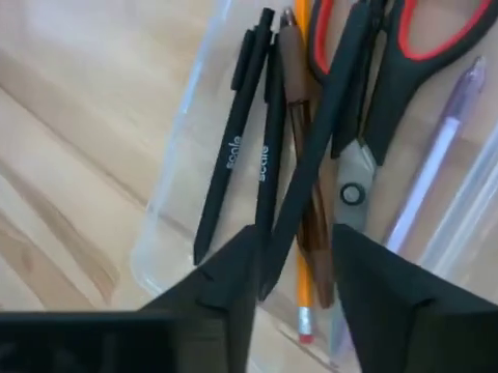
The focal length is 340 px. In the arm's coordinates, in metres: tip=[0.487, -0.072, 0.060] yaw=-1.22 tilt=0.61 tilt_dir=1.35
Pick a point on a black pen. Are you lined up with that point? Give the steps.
Black pen: pixel (258, 36)
Going straight down, the gripper lands at: (355, 220)
Error right in the image ≈ -0.048 m
Error up in the image ≈ 0.091 m
Image right, in the arm's axes = (cos(yaw), sin(yaw)) = (cos(-1.22), sin(-1.22)) = (0.344, -0.939)
Image up, in the arm's axes = (-sin(yaw), cos(yaw)) = (0.939, 0.344)
Move = error right × image right + error up × image up = -0.048 × (0.344, -0.939) + 0.091 × (0.939, 0.344) = (0.069, 0.076) m
Target = tip + move = (0.487, -0.072) + (0.069, 0.076) = (0.556, 0.004) m
Distance to move = √(0.069² + 0.076²) = 0.103 m
Lined up (within 0.02 m)? 0.103 ≥ 0.02, so no
